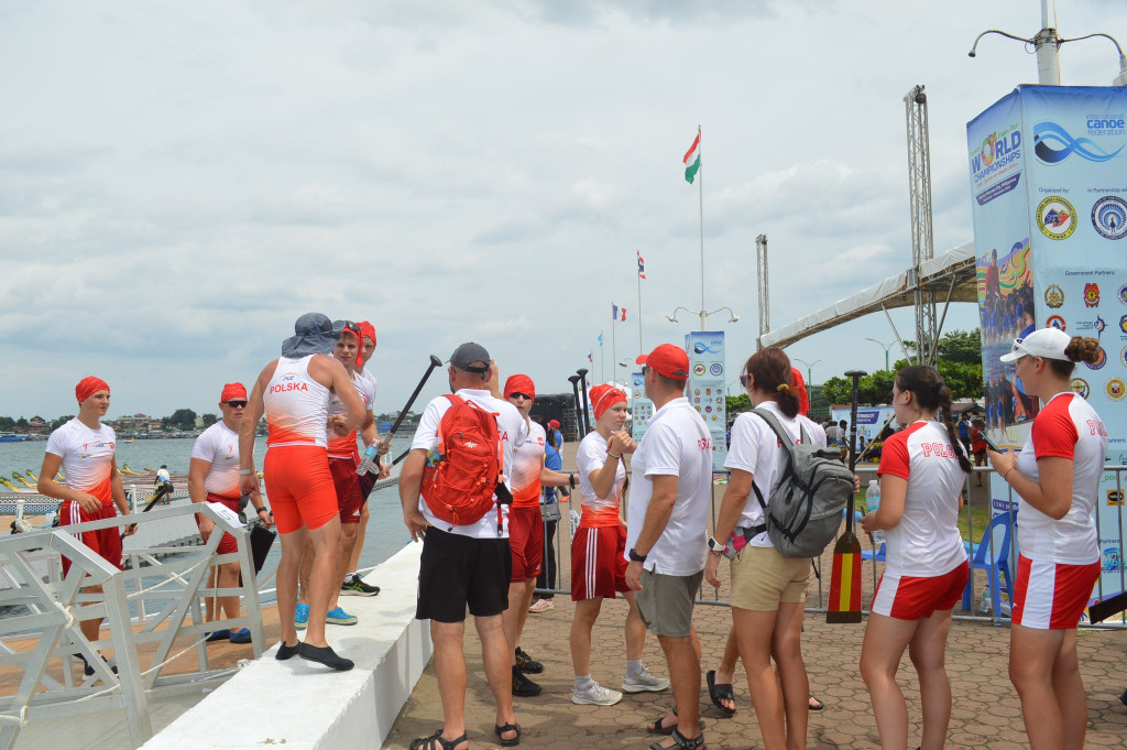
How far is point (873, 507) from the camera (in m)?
4.205
